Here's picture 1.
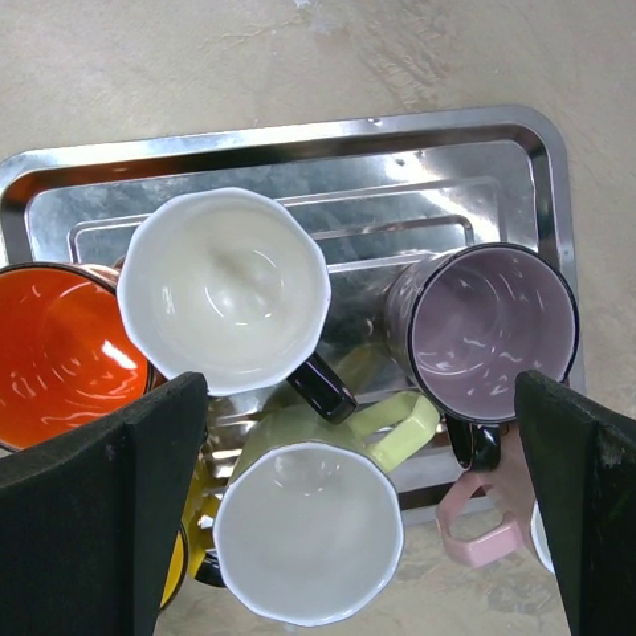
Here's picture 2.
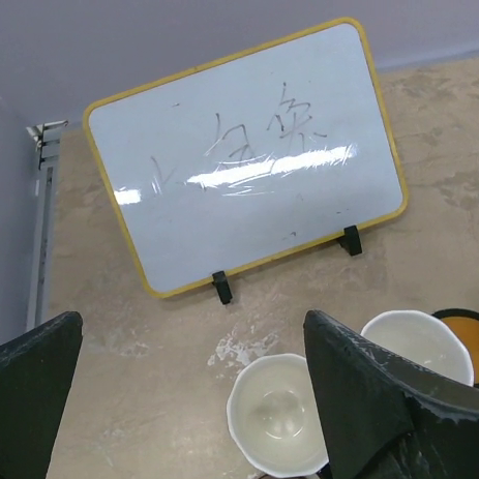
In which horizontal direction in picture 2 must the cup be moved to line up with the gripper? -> Left.
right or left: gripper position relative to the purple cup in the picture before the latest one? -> Left.
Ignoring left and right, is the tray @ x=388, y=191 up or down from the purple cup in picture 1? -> Up.
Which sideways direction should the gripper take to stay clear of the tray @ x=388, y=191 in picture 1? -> Left.
